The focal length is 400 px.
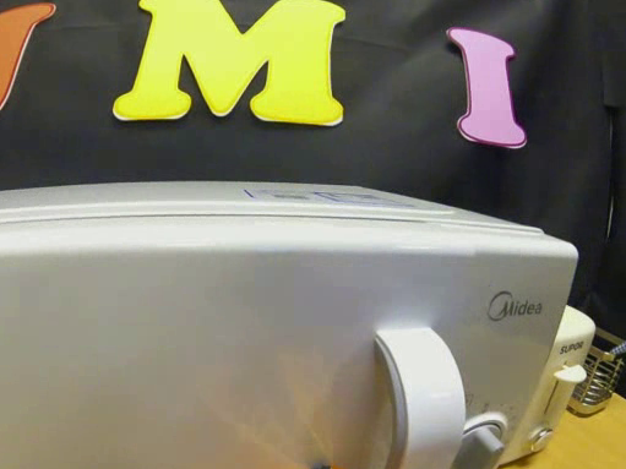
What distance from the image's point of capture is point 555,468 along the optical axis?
0.813 feet

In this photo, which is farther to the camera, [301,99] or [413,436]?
[301,99]

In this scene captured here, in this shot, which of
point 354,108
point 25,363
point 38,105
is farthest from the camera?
point 354,108

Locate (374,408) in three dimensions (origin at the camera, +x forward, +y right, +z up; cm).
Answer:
(12.1, 2.1, -6.7)

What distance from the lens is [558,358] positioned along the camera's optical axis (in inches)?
9.02

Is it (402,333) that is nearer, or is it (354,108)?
(402,333)

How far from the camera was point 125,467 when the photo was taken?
9.8 cm

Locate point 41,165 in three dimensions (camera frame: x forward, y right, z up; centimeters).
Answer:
(44.4, -37.3, 12.8)

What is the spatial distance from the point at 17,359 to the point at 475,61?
79.0 centimetres

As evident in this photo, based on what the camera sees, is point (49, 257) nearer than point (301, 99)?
Yes

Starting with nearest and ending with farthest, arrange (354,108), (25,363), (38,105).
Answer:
(25,363) → (38,105) → (354,108)

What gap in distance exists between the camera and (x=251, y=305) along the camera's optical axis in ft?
0.338

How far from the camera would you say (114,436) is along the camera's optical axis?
0.096 m

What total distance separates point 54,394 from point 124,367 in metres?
0.027

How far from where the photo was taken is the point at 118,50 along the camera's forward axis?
1.536 feet

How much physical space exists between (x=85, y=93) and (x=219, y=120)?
0.209 metres

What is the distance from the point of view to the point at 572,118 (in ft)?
2.257

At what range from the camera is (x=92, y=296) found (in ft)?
0.295

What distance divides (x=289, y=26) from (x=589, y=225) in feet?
2.404

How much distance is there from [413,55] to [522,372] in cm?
64.2

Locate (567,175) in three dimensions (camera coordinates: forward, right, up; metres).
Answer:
(0.685, 0.519, 0.165)

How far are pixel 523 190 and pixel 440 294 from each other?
2.208 feet

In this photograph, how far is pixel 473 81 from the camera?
2.079 ft
